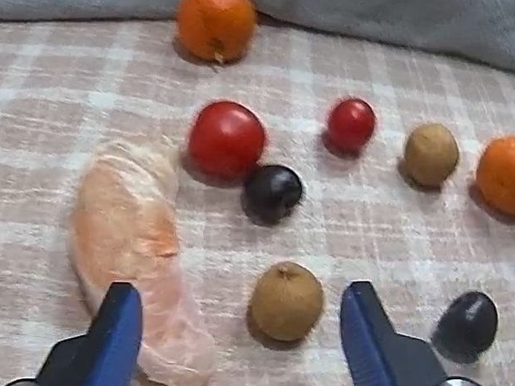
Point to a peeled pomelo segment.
(140, 251)
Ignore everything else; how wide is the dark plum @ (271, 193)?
approx. 2.3 cm
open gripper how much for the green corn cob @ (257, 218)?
not in frame
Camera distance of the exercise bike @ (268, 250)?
not visible
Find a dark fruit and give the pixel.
(466, 327)
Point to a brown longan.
(286, 302)
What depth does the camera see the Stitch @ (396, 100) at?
no Stitch visible
